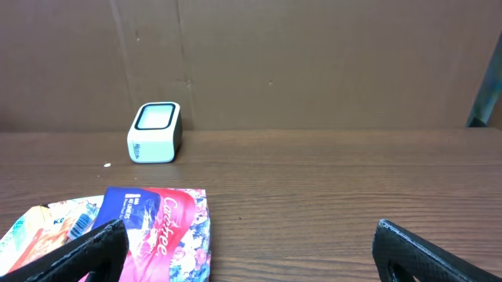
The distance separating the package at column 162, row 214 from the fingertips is 8 in.
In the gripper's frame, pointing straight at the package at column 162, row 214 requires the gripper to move down.
